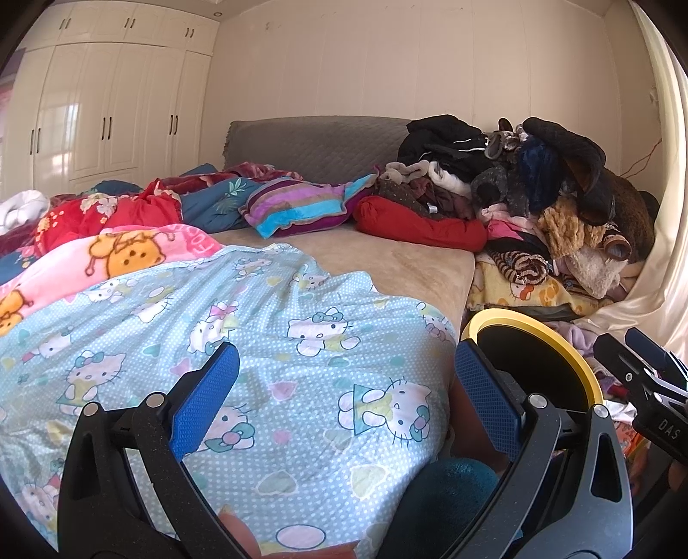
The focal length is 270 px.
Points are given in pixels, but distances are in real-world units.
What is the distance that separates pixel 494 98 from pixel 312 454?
1.98 meters

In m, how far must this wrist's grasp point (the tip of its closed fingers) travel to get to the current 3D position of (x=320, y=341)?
0.24

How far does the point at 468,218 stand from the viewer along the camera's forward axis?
0.97m

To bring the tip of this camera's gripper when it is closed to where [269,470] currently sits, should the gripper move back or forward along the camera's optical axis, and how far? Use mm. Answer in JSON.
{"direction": "forward", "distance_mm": 44}

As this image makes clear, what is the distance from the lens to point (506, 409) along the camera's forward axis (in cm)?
6.4

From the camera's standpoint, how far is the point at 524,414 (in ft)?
0.19

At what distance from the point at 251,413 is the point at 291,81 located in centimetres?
241.8

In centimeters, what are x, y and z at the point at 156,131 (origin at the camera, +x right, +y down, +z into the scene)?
(-192.4, -146.2, 191.8)

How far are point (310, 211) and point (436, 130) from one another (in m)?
0.77

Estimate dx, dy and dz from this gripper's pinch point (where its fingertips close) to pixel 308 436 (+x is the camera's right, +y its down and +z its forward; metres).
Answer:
(-0.033, 0.119, 0.085)

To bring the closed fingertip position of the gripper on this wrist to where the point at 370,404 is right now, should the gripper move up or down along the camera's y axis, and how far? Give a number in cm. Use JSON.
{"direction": "down", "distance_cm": 10.6}

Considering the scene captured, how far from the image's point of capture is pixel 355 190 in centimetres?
102.9

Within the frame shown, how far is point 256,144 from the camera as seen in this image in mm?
1890

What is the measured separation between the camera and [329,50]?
159.0cm

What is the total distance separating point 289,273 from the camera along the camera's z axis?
54.4cm

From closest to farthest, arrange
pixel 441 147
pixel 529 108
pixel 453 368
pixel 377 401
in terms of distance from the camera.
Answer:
pixel 377 401, pixel 453 368, pixel 441 147, pixel 529 108

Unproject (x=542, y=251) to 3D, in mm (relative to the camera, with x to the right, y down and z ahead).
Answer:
(732, -84, 775)

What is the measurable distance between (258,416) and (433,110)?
1.89 metres

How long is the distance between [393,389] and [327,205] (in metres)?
0.76

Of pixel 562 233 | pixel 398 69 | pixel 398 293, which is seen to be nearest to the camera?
pixel 398 293

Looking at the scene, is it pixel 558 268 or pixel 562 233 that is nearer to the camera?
pixel 562 233

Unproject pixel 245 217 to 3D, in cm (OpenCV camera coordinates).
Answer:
(-32.2, -18.7, 81.9)

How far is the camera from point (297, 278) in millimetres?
504

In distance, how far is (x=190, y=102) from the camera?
212.4 centimetres

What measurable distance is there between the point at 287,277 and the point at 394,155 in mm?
1276

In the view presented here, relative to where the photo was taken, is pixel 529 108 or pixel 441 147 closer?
pixel 441 147

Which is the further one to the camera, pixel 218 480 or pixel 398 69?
pixel 398 69
